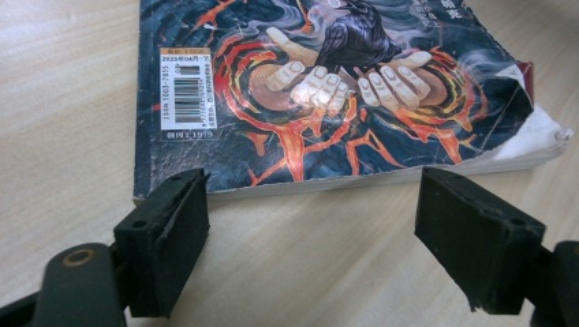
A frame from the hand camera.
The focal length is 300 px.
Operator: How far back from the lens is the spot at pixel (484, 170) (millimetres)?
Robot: about 137 millimetres
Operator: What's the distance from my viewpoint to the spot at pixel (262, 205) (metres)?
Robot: about 0.113 metres
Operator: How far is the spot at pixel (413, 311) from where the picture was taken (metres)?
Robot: about 0.109 metres
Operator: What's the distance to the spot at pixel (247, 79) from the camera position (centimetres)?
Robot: about 11.4 centimetres
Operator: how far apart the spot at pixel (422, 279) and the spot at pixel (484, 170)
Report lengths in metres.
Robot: about 0.061 metres
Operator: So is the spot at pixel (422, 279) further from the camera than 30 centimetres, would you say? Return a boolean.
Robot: false
